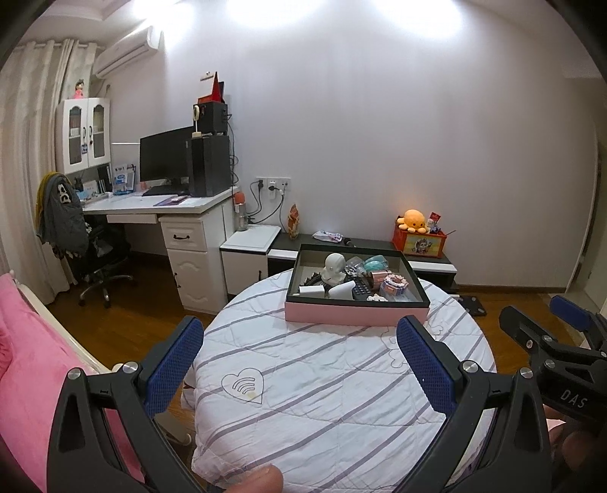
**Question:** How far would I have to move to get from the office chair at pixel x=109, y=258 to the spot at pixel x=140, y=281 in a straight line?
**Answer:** Approx. 0.37 meters.

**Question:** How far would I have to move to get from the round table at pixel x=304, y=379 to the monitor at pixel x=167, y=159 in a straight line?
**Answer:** Approx. 1.67 meters.

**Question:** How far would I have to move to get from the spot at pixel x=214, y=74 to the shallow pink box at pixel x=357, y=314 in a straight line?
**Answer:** Approx. 1.47 meters.

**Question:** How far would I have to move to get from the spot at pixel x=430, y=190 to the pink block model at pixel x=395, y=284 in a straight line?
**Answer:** Approx. 1.28 meters.

